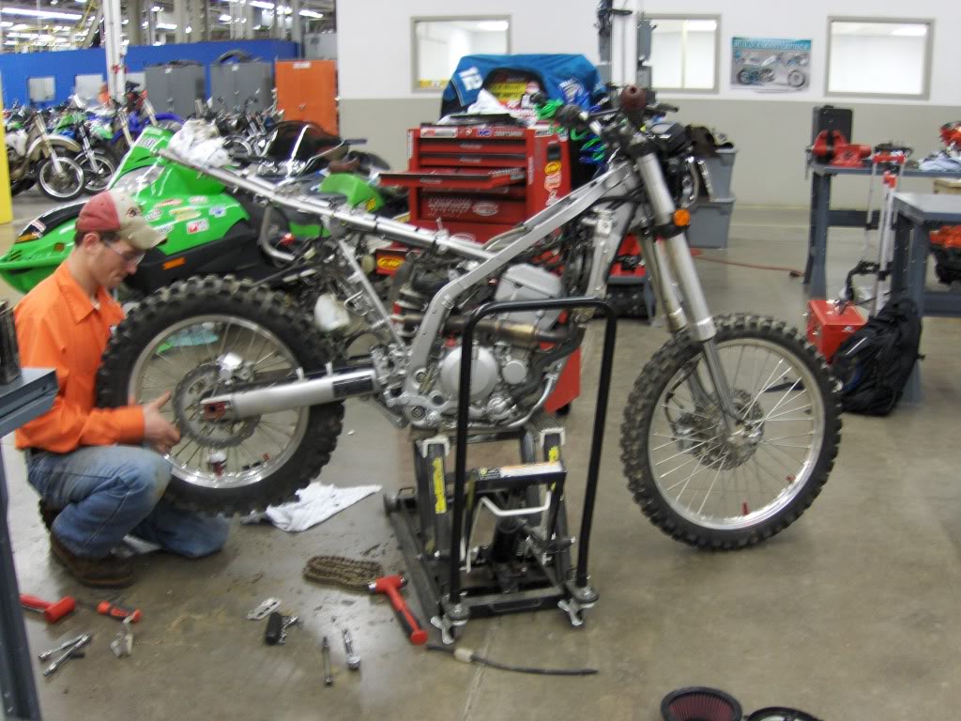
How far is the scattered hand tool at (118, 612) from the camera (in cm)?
246.5
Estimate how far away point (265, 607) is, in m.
2.490
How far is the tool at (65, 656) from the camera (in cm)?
229.8
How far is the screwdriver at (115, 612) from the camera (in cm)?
246.5
